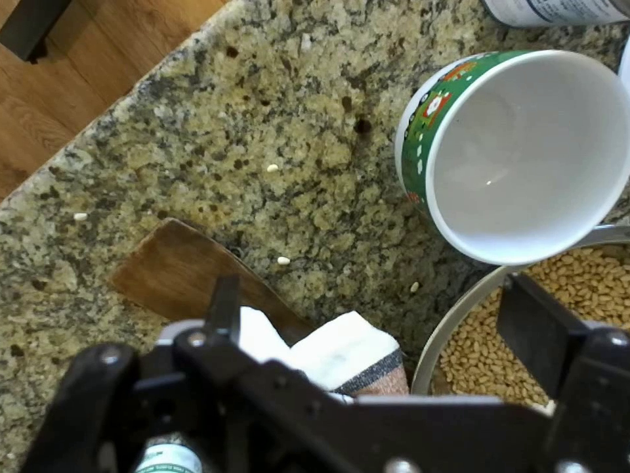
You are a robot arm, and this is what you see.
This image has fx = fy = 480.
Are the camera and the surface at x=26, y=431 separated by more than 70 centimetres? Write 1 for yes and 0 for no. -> 0
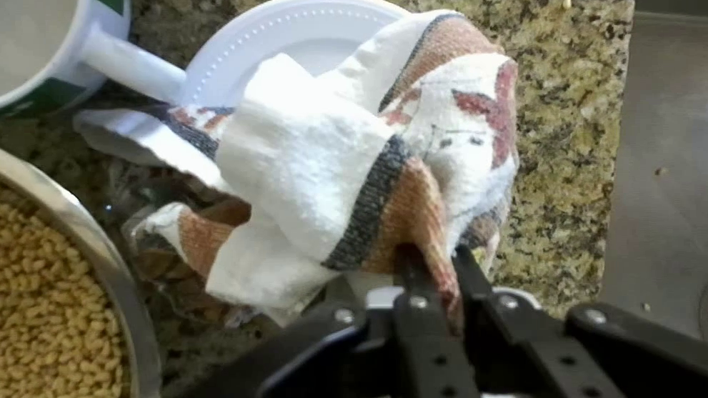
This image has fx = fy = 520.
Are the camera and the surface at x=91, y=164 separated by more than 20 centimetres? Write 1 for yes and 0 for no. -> 1
